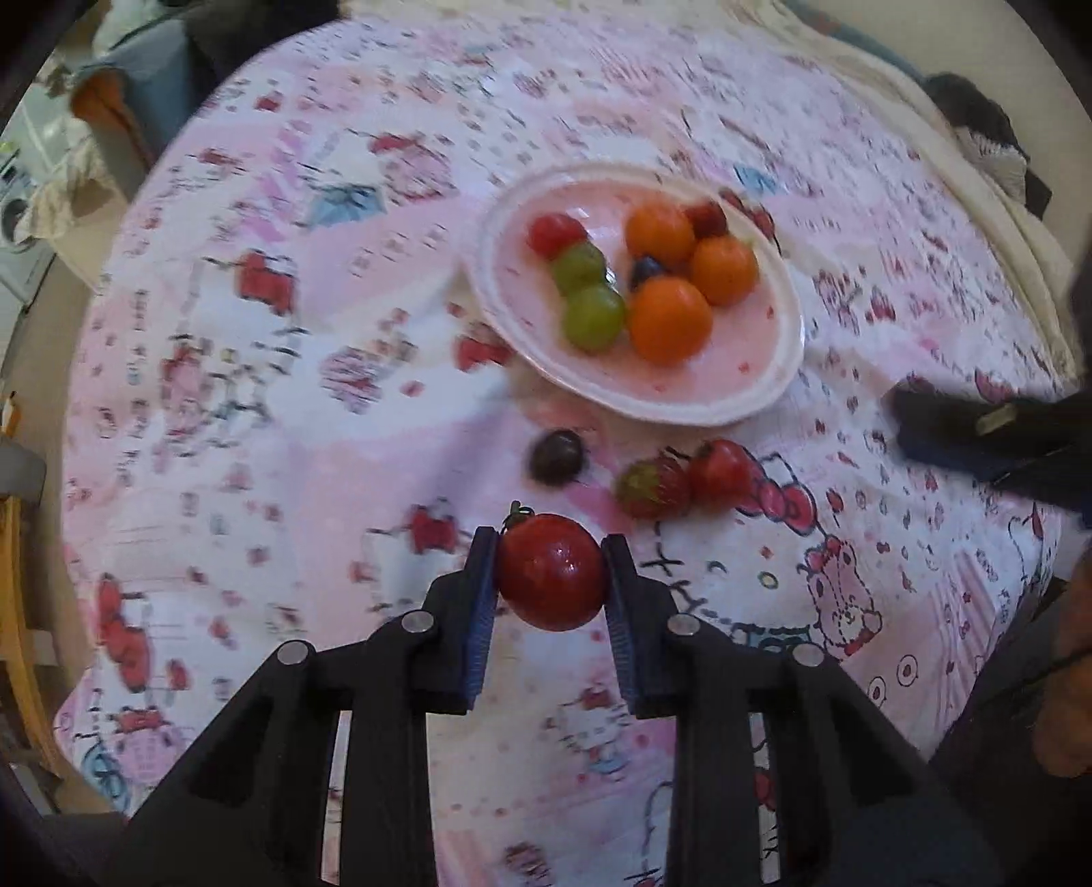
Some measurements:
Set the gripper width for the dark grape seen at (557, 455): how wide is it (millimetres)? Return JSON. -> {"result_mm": 25}
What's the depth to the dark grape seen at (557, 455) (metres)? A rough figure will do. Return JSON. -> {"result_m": 0.17}
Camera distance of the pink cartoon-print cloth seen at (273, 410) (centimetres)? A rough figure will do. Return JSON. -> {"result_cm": 17}
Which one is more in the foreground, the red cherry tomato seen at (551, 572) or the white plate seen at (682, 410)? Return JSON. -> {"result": "red cherry tomato"}
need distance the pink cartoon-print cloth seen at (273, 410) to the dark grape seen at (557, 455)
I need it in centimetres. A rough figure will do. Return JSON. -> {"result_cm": 14}
